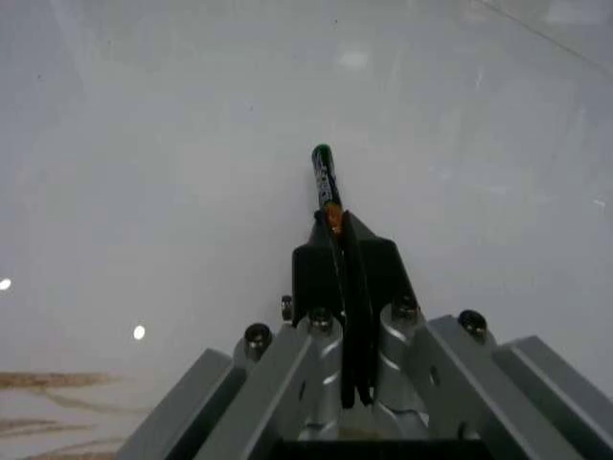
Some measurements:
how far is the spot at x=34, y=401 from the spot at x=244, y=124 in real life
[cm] 12.8 cm
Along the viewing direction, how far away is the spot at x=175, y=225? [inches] 5.5 in
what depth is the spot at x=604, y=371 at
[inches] 4.0 in
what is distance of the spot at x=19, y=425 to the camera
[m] 0.098 m
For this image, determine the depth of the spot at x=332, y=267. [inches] 4.2 in
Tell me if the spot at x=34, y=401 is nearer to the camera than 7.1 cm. no
